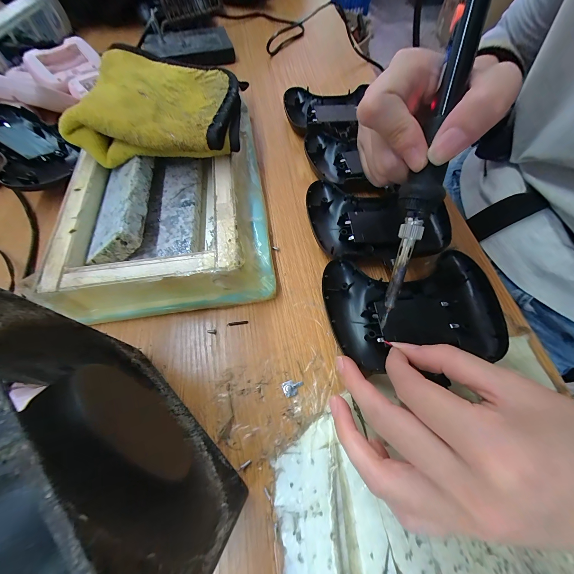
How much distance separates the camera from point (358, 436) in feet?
0.433

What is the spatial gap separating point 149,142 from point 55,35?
0.469 meters

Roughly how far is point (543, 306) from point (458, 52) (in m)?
0.265

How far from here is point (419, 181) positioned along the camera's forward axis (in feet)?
0.444

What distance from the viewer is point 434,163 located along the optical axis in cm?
12.9

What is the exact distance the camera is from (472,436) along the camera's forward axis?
0.094 meters

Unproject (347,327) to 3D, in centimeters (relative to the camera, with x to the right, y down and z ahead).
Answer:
(4.6, 3.1, 19.0)

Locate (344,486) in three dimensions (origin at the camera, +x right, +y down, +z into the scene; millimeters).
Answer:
(34, 117, 147)

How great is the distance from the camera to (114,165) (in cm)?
22.1

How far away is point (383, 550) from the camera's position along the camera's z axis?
135mm

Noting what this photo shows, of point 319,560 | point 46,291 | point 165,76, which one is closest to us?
point 319,560

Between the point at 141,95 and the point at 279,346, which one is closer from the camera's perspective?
the point at 279,346

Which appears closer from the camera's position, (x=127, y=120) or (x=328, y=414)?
(x=328, y=414)

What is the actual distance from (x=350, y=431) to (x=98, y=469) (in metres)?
0.111

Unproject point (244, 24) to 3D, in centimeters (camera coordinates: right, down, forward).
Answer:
(-8.0, -49.6, 47.2)

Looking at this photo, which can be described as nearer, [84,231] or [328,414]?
[328,414]

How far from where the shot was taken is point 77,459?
0.258 ft

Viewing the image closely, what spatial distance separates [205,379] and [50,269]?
0.425ft

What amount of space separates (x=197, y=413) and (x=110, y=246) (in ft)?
0.437

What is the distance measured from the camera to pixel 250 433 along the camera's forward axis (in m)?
0.162

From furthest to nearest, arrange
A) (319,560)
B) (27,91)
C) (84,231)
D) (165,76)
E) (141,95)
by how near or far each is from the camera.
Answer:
(27,91)
(165,76)
(141,95)
(84,231)
(319,560)

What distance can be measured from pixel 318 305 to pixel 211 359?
91mm

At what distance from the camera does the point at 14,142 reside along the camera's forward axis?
0.255 metres
